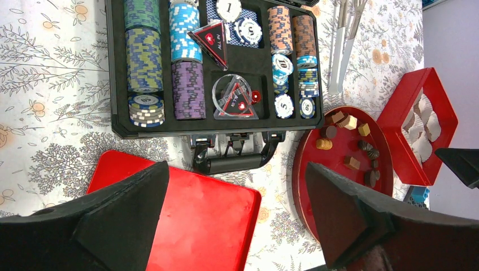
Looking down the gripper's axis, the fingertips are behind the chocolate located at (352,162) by 20.8 cm.
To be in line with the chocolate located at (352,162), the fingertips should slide 23.8 cm right.
